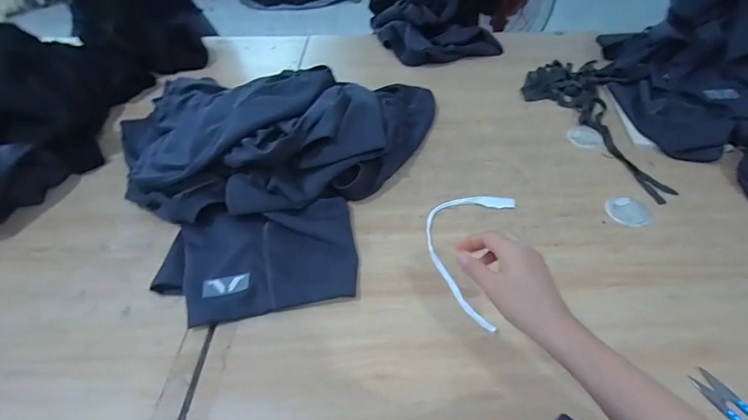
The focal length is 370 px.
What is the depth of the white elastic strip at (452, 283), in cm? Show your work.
Edge pixels: (510, 198), (490, 333)
Real span ≈ 19.7 cm
Span in pixels = √((510 − 490)² + (333 − 198)²) = 136 px
Distance = focal length × real span ÷ span in pixels = 370 × 19.7 ÷ 136 = 53.6 cm
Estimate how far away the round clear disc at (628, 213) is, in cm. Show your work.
Edge pixels: (604, 205), (651, 218)
Real span ≈ 7.6 cm
Span in pixels = √((651 − 604)² + (218 − 205)²) = 49 px
Distance = focal length × real span ÷ span in pixels = 370 × 7.6 ÷ 49 = 57.4 cm
